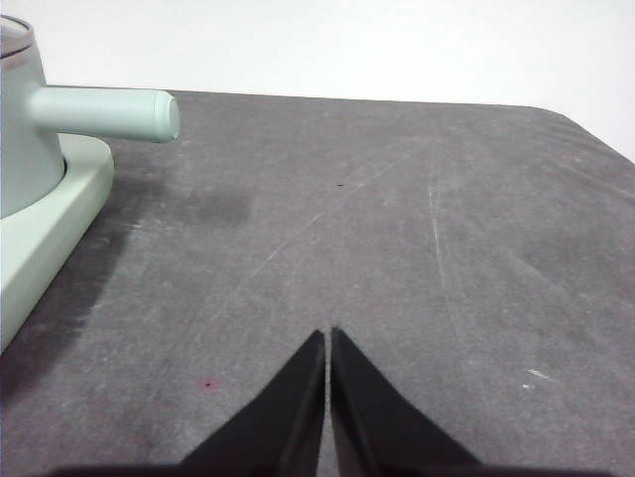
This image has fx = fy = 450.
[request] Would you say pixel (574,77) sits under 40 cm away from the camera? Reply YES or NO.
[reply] NO
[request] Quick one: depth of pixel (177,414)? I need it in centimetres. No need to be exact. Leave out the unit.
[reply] 23
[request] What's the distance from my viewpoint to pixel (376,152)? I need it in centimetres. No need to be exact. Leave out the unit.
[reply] 53
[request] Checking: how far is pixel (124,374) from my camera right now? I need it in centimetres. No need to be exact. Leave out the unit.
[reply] 25
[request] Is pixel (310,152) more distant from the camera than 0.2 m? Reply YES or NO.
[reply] YES
